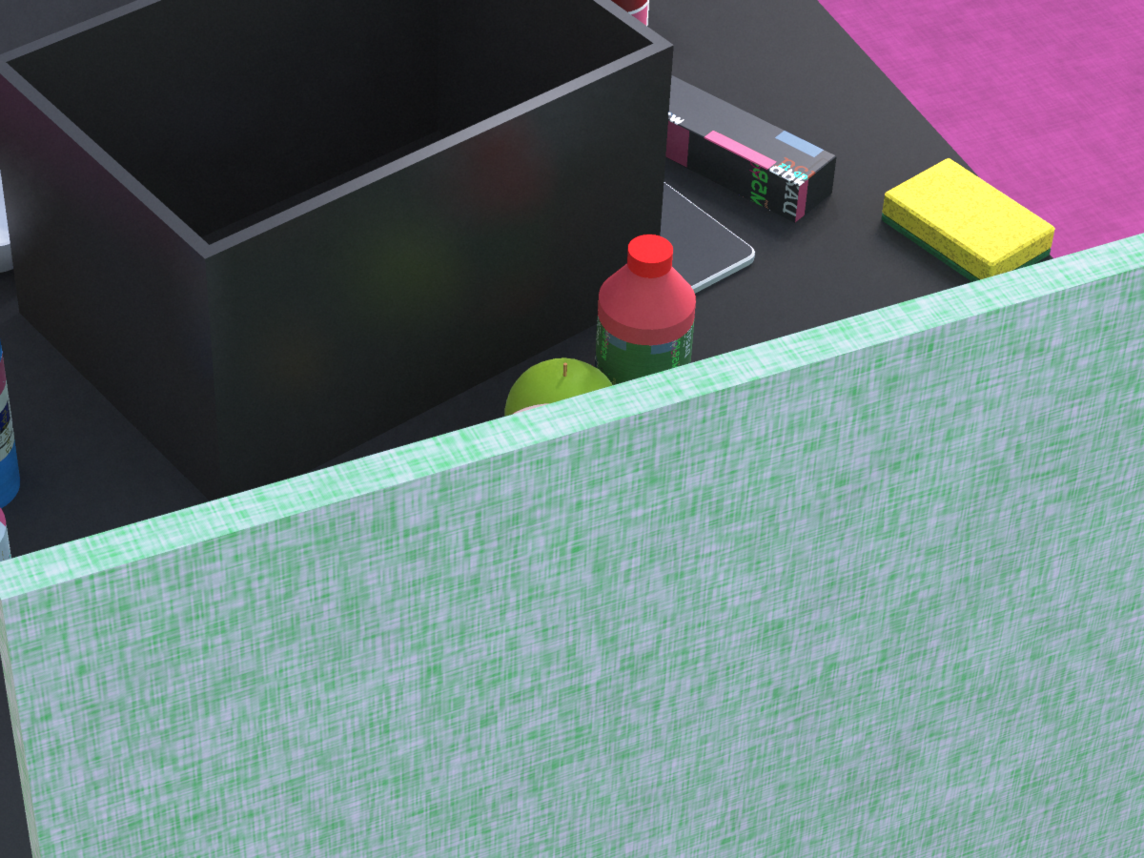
Operator: quick check: the bottle near (644, 315) or the spot at (1132, 693) closer to cam?
A: the bottle near (644, 315) B: the spot at (1132, 693)
Robot: B
Operator: Could you work out the distance between the sponge near (967, 222) and the box near (746, 153)?
A: 10 centimeters B: 17 centimeters
Robot: B
Operator: What's the distance to the sponge near (967, 222) from the camera position?
A: 205 centimeters B: 424 centimeters
Robot: A
Operator: I'm trying to figure out if the spot at (215, 353) or the box near (746, 153) is closer to the camera. Which?
A: the spot at (215, 353) B: the box near (746, 153)
Robot: A
